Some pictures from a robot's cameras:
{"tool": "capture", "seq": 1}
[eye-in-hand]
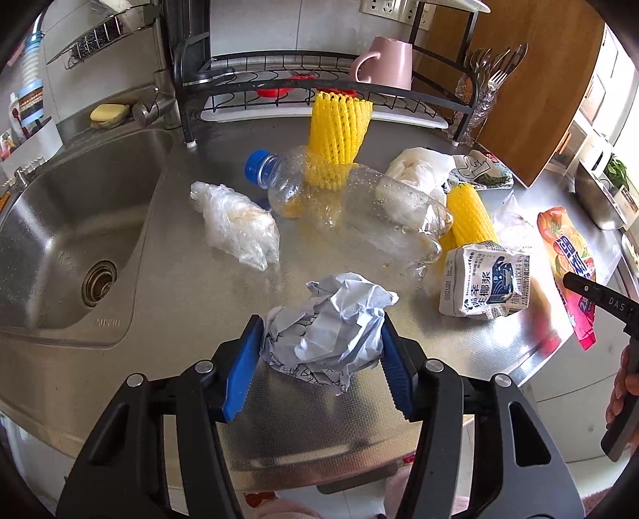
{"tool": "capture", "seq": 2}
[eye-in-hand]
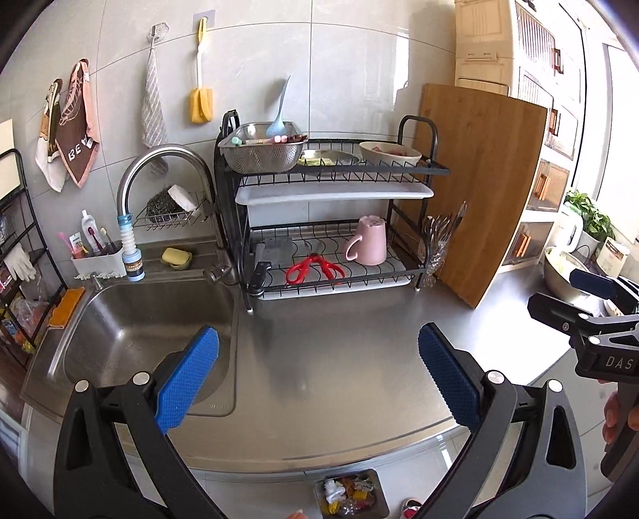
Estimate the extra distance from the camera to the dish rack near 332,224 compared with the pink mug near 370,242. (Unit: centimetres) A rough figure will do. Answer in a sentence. From the camera, the dish rack near 332,224 is more distant than the pink mug near 370,242 by 14 centimeters.
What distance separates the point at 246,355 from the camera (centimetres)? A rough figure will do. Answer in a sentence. From the viewpoint of this photo, the point at 246,355 is 43 centimeters away.
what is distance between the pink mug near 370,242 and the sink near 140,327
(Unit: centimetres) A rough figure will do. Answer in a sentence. The vector from the pink mug near 370,242 to the sink near 140,327 has a length of 79 centimeters.
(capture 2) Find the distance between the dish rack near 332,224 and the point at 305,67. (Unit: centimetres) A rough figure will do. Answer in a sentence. The dish rack near 332,224 and the point at 305,67 are 44 centimeters apart.
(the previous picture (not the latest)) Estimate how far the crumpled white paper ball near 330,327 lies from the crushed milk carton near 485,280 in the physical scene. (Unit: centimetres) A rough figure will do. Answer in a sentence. As the crow flies, the crushed milk carton near 485,280 to the crumpled white paper ball near 330,327 is 13 centimeters.
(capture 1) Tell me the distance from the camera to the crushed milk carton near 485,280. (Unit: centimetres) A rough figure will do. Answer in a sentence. The depth at the crushed milk carton near 485,280 is 15 centimeters.
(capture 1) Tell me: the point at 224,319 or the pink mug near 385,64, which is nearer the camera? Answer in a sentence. Comparing the point at 224,319 with the pink mug near 385,64, the nearer to the camera is the point at 224,319.
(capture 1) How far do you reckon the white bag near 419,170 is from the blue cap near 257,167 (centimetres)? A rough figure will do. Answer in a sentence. The straight-line distance between the white bag near 419,170 and the blue cap near 257,167 is 14 centimeters.
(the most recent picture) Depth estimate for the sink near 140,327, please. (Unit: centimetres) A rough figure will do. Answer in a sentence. The sink near 140,327 has a depth from the camera of 66 centimeters.
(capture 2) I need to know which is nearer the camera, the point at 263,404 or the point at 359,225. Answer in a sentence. Looking at the point at 263,404 and the point at 359,225, the camera sits closer to the point at 263,404.
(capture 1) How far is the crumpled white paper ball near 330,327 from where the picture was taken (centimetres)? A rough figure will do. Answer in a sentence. The crumpled white paper ball near 330,327 sits 9 centimeters from the camera.
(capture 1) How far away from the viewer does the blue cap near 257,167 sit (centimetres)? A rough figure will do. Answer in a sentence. In camera coordinates, the blue cap near 257,167 has a depth of 18 centimeters.
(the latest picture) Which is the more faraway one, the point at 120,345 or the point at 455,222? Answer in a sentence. For the point at 120,345 versus the point at 455,222, the deeper object is the point at 120,345.
